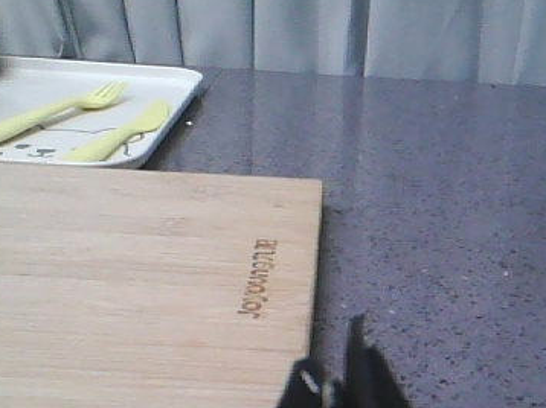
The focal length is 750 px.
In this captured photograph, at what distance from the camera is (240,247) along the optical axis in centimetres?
34.7

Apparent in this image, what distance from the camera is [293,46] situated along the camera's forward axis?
75.6 cm

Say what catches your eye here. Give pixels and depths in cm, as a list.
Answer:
- yellow fork (43, 114): 54.8 cm

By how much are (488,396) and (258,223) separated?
0.478 ft

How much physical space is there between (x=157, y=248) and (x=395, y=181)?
0.192 m

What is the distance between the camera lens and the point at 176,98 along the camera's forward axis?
63.2 centimetres

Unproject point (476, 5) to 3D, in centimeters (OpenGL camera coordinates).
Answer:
(19.8, 19.3, -72.0)

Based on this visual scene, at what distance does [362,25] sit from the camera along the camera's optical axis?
2.442 ft

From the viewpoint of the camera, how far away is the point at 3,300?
0.299 m

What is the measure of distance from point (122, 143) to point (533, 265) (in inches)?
11.26

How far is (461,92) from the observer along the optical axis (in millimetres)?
712

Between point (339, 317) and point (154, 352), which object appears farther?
point (339, 317)

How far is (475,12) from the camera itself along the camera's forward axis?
2.371 ft

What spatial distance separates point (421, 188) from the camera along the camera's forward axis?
18.60 inches

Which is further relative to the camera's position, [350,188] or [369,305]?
[350,188]

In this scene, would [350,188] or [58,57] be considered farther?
[58,57]

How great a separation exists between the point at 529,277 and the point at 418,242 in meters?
0.061

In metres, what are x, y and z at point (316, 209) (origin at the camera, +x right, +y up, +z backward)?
(0.023, -0.003, -0.391)
